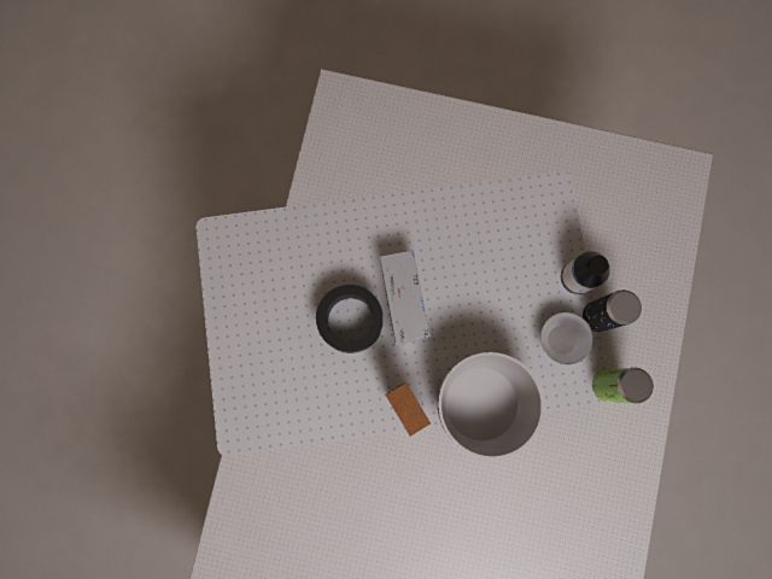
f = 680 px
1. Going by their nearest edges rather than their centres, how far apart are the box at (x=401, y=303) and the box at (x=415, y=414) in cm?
6 centimeters
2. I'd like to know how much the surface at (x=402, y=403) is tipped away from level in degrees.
0°
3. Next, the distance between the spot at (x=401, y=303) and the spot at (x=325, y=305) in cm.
12 centimeters
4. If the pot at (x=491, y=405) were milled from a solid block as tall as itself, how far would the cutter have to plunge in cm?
10 centimeters
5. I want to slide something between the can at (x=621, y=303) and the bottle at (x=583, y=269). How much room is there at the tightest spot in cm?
2 centimeters
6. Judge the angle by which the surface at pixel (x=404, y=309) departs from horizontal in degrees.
0°
